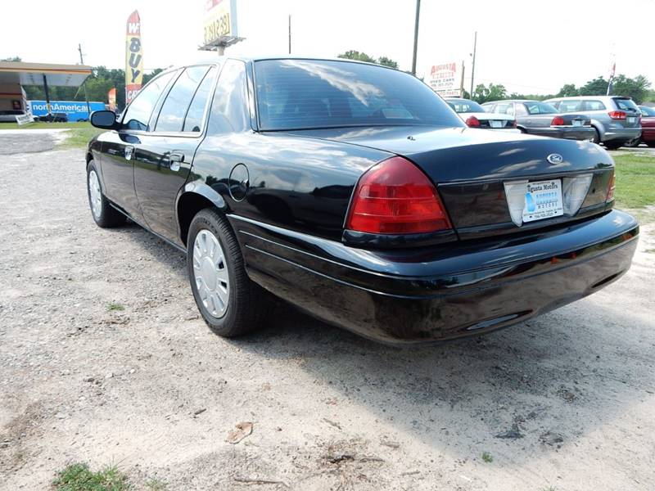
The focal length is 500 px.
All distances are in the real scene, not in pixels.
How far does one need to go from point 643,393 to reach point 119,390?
2.42 metres

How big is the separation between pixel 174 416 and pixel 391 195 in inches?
51.4

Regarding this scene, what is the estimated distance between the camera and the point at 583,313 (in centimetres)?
323

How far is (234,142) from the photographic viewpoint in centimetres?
263

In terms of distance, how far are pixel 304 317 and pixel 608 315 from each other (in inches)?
76.2

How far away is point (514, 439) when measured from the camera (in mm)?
1995

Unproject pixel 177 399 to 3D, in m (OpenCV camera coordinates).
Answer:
(-0.68, 0.70, 2.26)

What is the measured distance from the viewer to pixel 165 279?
3.82 m

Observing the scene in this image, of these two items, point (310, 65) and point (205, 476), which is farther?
point (310, 65)

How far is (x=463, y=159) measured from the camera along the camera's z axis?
1972 mm

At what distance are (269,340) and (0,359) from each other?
138 centimetres

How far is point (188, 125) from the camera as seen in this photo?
3199mm

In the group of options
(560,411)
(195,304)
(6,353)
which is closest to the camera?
(560,411)

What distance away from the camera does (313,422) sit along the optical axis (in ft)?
6.91

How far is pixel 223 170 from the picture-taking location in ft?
8.52

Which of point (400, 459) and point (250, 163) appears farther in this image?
point (250, 163)

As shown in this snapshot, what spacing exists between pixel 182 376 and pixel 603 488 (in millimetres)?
1823

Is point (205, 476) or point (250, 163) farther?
point (250, 163)

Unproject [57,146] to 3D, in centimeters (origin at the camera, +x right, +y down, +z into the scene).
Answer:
(-841, -310, 1566)

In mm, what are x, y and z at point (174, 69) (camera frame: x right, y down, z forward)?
(-1138, -1315, 3744)

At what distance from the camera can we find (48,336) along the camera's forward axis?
285 centimetres

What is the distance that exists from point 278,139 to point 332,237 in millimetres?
679

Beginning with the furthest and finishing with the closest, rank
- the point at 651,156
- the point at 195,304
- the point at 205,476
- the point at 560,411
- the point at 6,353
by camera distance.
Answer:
the point at 651,156 → the point at 195,304 → the point at 6,353 → the point at 560,411 → the point at 205,476
